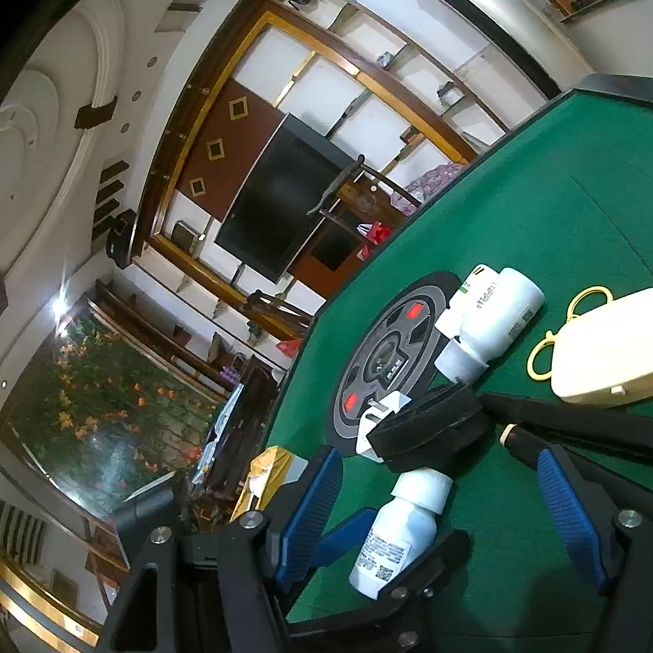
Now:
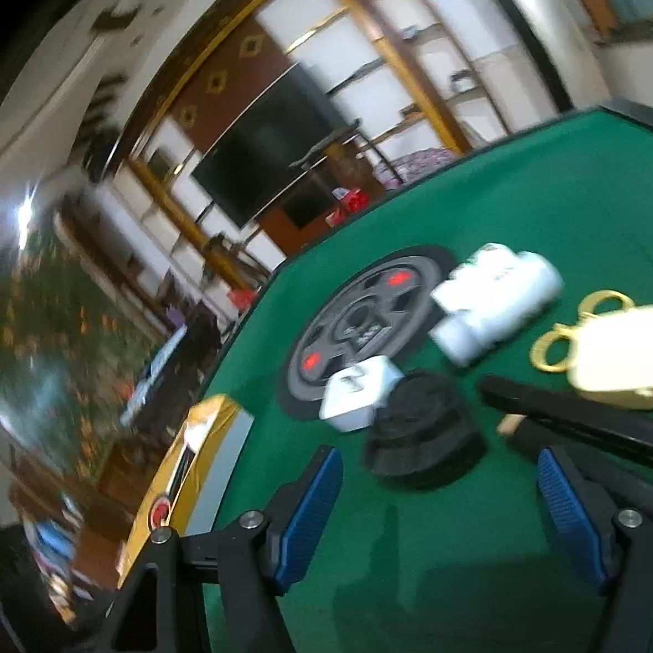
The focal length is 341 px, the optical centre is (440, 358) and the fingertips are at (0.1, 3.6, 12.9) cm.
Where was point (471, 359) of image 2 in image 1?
[474, 379]
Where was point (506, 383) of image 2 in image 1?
[500, 399]
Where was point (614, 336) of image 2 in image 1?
[589, 337]
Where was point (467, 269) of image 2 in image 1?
[459, 295]
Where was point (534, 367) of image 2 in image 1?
[530, 378]
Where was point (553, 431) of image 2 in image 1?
[544, 439]
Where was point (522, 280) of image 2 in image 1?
[503, 296]
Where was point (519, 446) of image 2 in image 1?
[521, 456]
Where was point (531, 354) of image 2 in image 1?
[527, 366]
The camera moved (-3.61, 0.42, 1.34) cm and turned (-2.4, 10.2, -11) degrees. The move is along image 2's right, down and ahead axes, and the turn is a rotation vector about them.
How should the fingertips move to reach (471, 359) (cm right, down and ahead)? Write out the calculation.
In image 1: (474, 379)
Lens distortion: small
Corrected for the turn = (474, 379) rotated by (2.4, -10.2, 11) degrees = (410, 365)
Disparity in x = 410 - 471 = -61 px
Pixels from centre = 410 - 440 = -30 px
Depth = (focal length × move right - pixels from centre × move ahead) / disparity = (341 × (-3.61) - (-30) × 1.34) / (-61) = (-1231.01 - (-40.2)) / (-61) = -1190.81 / (-61) = 19.5 cm
Right of the camera = (x - centre x) × depth / focal length = (471 - 440) × 19.5 / 341 = 1.8 cm
Down from the camera = (y - centre y) × depth / focal length = (359 - 358) × 19.5 / 341 = 0.1 cm
Offset = (right, down, depth) - fingertips = (1.8, 0.1, 19.5) - (0.1, 3.6, 12.9) = (1.7, -3.5, 6.6) cm
Would closing now pinch that exact spot? no
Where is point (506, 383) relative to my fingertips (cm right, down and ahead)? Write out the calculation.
In image 1: (500, 399)
Lens distortion: small
Corrected for the turn = (500, 399) rotated by (2.4, -10.2, 11) degrees = (432, 389)
Disparity in x = 432 - 506 = -74 px
Pixels from centre = 432 - 440 = -8 px
Depth = (focal length × move right - pixels from centre × move ahead) / disparity = (341 × (-3.61) - (-8) × 1.34) / (-74) = (-1231.01 - (-10.72)) / (-74) = -1220.29 / (-74) = 16.5 cm
Right of the camera = (x - centre x) × depth / focal length = (506 - 440) × 16.5 / 341 = 3.2 cm
Down from the camera = (y - centre y) × depth / focal length = (383 - 358) × 16.5 / 341 = 1.2 cm
Offset = (right, down, depth) - fingertips = (3.2, 1.2, 16.5) - (0.1, 3.6, 12.9) = (3.1, -2.4, 3.6) cm
Would closing now pinch that exact spot? no
